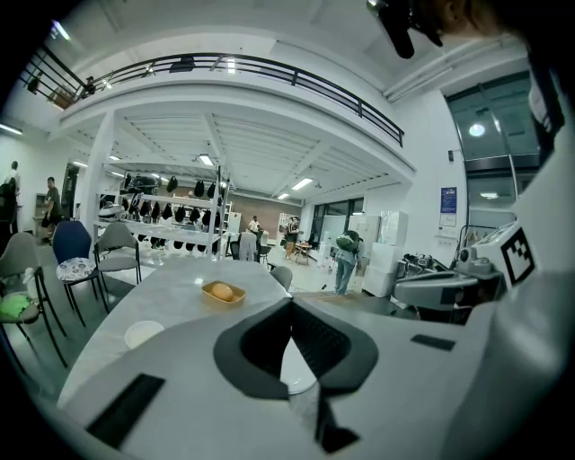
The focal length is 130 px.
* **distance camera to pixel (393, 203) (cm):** 247.5
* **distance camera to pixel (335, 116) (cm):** 140.0
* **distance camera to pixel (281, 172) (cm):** 366.2
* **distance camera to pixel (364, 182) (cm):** 325.4
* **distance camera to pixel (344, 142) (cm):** 159.7
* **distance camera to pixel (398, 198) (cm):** 235.1
